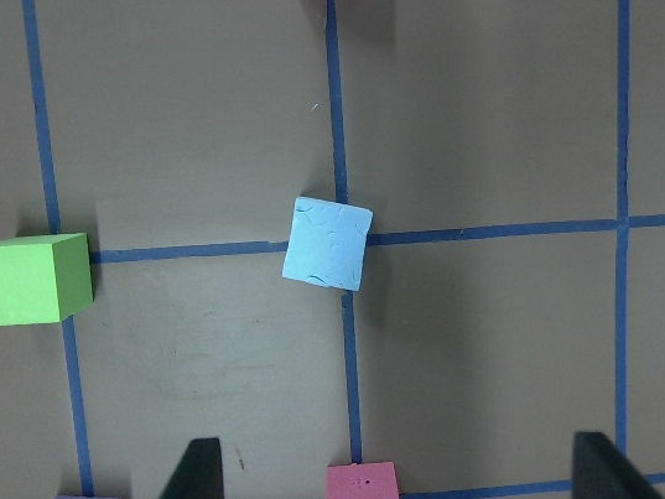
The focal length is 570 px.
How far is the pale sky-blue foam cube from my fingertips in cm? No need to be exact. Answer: 27 centimetres.
